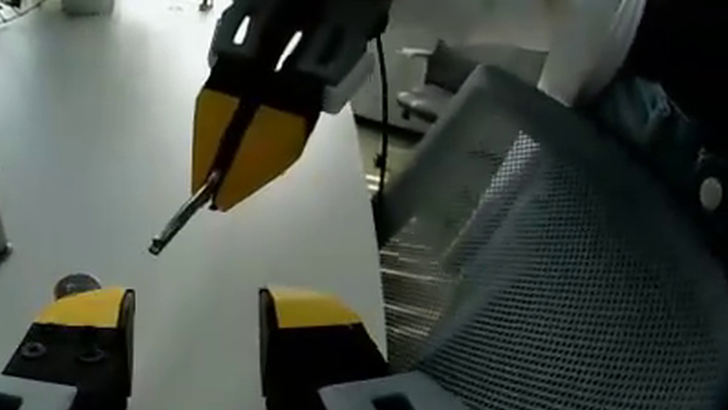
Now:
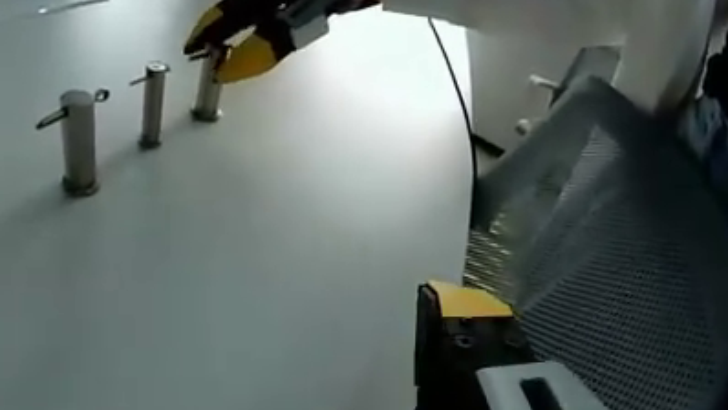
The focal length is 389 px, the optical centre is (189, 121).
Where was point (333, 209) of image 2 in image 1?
[221, 286]
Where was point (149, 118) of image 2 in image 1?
out of view
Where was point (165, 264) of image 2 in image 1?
hidden
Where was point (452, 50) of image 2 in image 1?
hidden
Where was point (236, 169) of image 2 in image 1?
[101, 264]
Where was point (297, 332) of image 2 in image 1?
out of view
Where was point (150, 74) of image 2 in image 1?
out of view
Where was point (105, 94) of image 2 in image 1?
out of view
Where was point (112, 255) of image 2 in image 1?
out of view
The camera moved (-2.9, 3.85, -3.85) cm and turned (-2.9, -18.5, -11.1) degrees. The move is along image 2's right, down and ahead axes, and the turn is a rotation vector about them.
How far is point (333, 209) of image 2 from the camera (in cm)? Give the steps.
In image 1: (221, 286)
Lens distortion: too large to triangulate
Depth ≈ 25.5 cm
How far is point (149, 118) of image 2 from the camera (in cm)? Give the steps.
In image 1: out of view, so can't triangulate
Depth ≈ 27.6 cm
